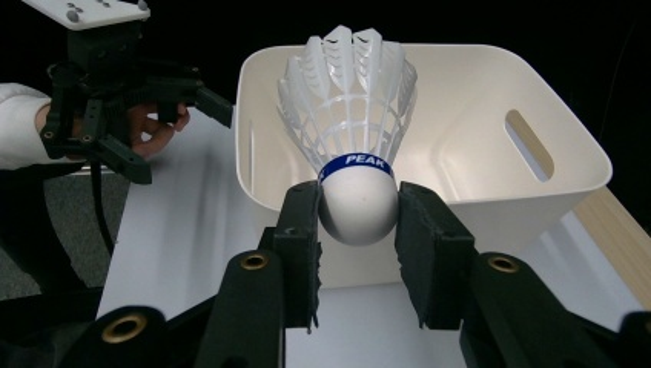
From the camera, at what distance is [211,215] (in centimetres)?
35.5

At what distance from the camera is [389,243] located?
24.1 centimetres

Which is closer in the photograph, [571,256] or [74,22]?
[74,22]

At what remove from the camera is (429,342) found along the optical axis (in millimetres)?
290

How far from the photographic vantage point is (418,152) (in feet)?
1.37

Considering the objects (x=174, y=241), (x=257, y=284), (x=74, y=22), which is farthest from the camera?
(x=174, y=241)

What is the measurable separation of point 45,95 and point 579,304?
1.798 feet

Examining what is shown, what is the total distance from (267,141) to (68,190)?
3.610ft

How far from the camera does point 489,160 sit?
0.36 meters

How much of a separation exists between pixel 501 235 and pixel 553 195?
53mm

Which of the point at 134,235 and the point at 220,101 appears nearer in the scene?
the point at 220,101

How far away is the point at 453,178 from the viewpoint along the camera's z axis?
40.0 cm

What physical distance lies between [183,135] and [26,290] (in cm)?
85.9

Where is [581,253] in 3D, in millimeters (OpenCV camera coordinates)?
(278, 76, 359)

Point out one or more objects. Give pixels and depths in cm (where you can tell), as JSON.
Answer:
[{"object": "white shuttlecock", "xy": [353, 138]}, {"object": "white plastic bin", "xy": [476, 180], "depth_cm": 37.8}]

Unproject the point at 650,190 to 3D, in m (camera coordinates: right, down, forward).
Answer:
(1.067, 0.024, 1.089)

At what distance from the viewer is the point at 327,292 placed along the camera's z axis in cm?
31.3

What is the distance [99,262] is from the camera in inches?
37.90
